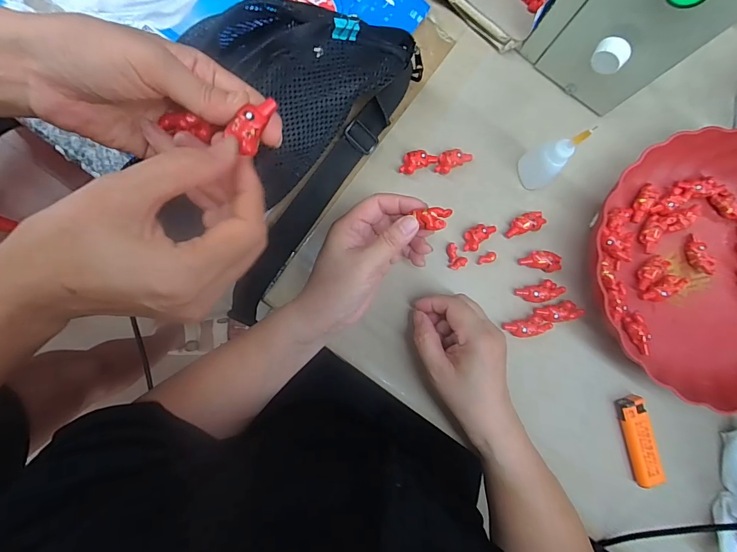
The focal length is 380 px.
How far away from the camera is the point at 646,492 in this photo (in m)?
0.354

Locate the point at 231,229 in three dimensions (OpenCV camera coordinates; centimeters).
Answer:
(-6.5, -2.2, 18.2)

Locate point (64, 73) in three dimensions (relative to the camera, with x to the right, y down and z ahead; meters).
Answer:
(-0.151, -0.101, 0.191)

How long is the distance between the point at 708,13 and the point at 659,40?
0.036 m

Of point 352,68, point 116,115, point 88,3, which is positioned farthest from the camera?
point 88,3

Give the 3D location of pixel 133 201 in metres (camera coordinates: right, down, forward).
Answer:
(-0.104, -0.033, 0.169)

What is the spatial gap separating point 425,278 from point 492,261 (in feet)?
0.213

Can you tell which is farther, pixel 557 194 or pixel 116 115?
pixel 557 194

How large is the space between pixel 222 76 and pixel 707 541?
56.2cm

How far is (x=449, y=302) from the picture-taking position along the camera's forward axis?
313 mm

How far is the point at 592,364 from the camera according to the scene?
361mm

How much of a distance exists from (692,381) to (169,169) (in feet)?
1.494

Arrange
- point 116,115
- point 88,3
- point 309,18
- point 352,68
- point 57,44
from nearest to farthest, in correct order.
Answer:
point 57,44 < point 116,115 < point 309,18 < point 352,68 < point 88,3

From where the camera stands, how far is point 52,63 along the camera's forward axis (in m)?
0.188

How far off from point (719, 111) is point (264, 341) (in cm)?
51.2

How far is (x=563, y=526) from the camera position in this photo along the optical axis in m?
0.319

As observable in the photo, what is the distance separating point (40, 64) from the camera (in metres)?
0.189

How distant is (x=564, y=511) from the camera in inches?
12.78

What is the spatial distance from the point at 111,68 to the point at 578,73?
1.245ft

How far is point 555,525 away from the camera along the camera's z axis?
31.4cm

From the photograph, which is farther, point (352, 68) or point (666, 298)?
point (666, 298)

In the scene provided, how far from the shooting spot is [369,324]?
355 millimetres
